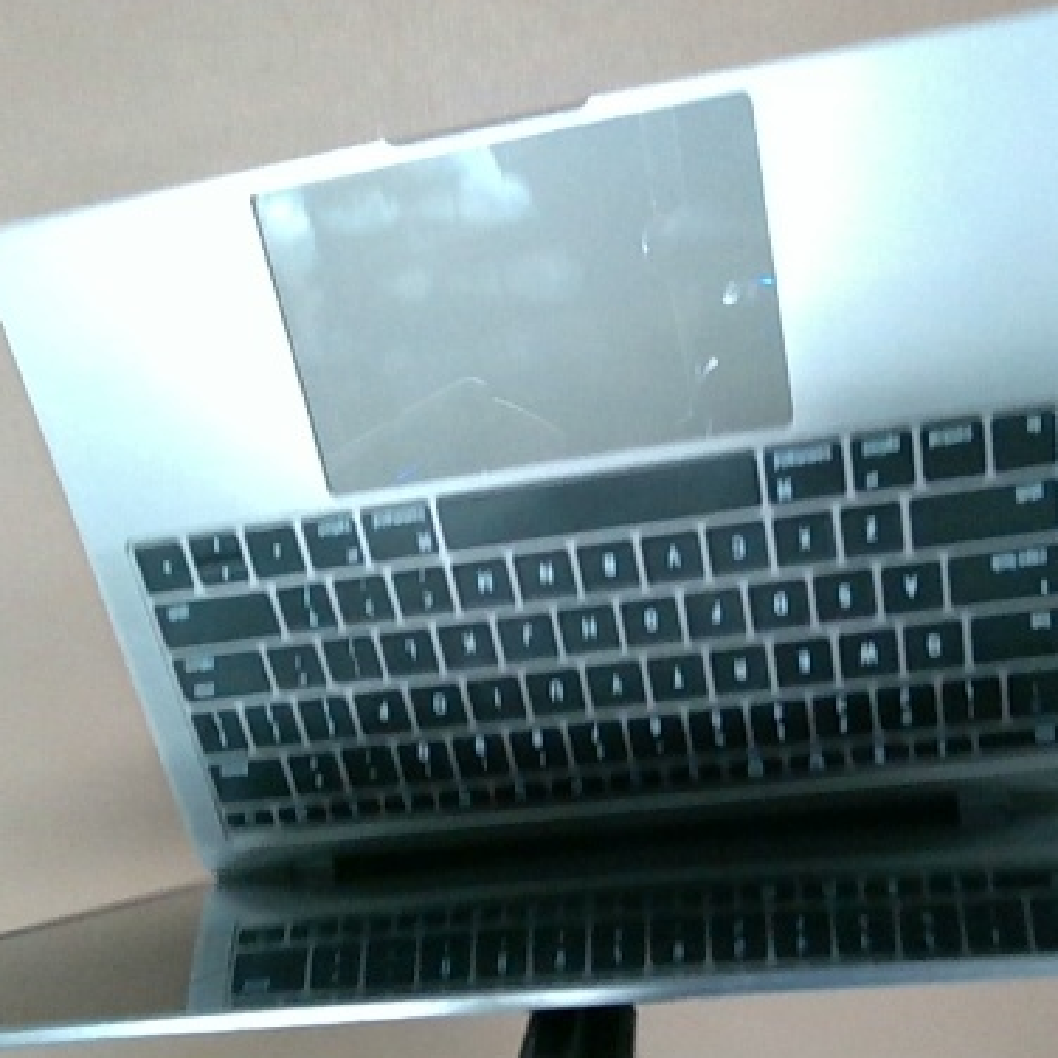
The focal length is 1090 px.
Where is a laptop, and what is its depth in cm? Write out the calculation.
Pixel: (626, 457)
Edge pixels: (537, 118), (665, 821)
Apparent span = √((665 - 537)² + (821 - 118)²) = 715 px
Physical span ≈ 20.4 cm
Depth = focal length × physical span / apparent span = 1090 × 20.4 / 715 = 31.1 cm
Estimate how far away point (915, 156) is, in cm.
27.0
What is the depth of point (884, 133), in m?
0.269
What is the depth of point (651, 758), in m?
0.339
